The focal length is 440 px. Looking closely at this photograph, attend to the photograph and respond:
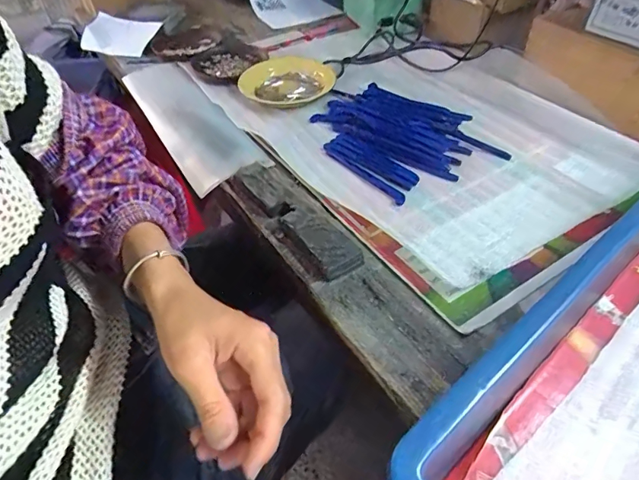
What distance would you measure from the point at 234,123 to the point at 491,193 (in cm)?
31.8

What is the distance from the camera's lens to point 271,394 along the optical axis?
25.9 cm

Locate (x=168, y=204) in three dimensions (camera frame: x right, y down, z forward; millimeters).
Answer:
(-133, -31, 388)

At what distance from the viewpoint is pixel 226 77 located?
2.075 feet

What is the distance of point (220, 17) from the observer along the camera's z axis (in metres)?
0.814

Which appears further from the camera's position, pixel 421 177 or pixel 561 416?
pixel 421 177

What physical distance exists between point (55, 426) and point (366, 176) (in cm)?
35.6

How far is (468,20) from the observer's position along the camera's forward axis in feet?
2.169

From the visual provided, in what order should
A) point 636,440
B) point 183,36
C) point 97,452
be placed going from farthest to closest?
point 183,36
point 97,452
point 636,440

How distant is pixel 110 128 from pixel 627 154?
0.505m

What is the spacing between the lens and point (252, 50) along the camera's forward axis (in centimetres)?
69.2

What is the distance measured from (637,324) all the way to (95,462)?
16.20 inches

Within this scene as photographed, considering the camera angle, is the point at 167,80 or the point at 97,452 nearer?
the point at 97,452

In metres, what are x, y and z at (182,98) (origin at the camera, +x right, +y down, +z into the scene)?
(-0.190, -0.196, 0.613)

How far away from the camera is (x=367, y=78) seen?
0.621 meters

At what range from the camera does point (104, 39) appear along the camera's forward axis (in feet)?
2.343

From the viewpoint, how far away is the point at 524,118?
22.52 inches

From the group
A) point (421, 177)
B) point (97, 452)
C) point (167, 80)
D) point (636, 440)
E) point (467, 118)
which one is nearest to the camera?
point (636, 440)

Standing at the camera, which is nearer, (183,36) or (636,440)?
(636,440)

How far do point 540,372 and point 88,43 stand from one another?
0.795 metres

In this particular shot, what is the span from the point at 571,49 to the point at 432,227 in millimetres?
271

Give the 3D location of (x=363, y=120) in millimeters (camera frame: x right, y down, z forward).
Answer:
(54, -147, 545)

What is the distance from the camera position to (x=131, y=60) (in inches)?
27.51
